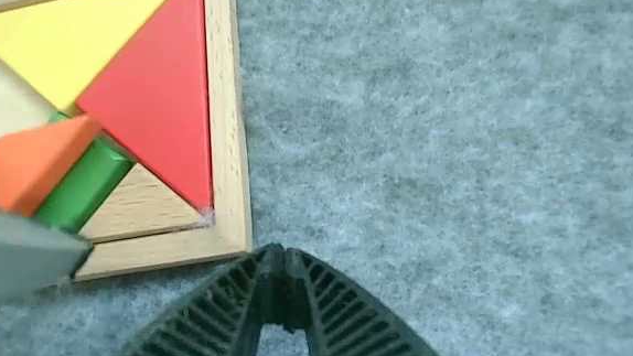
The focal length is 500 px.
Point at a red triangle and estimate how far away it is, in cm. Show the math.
Location: (148, 98)
Edges: (80, 95), (206, 90)
Span in the image = √((206 - 80)² + (95 - 90)²) = 126 px
Physical span ≈ 4.4 cm
Distance = focal length · physical span / span in the image = 500 · 4.4 / 126 = 17.5 cm
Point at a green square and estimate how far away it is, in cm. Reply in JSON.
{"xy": [102, 166], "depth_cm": 16.0}
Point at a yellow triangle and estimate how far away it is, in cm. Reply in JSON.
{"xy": [57, 43], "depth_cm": 17.8}
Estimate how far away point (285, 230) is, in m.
0.152
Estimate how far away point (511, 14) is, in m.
0.160
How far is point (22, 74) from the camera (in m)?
0.176
